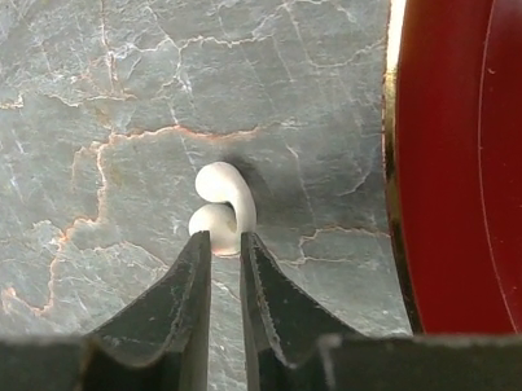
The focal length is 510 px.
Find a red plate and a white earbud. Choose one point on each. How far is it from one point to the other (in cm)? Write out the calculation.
Red plate: pixel (518, 70), depth ≈ 9.4 cm
White earbud: pixel (219, 183), depth ≈ 15.3 cm
Difference across the image ≈ 6.2 cm
Depth difference = 15.3 - 9.4 = 5.9 cm
Distance = √(difference across the image² + depth difference²) = √(6.2² + 5.9²) = 8.6 cm
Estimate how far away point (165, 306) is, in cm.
9.0
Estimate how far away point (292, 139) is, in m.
0.138
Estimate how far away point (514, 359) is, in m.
0.033
